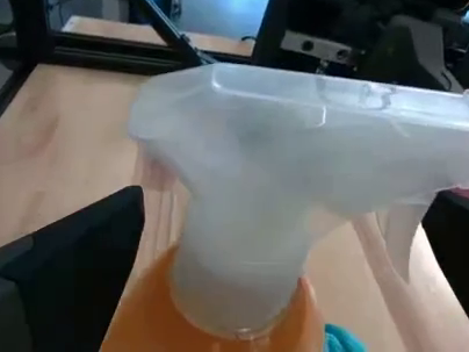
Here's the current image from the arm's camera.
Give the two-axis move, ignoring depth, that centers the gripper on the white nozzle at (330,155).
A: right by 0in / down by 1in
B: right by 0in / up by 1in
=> B
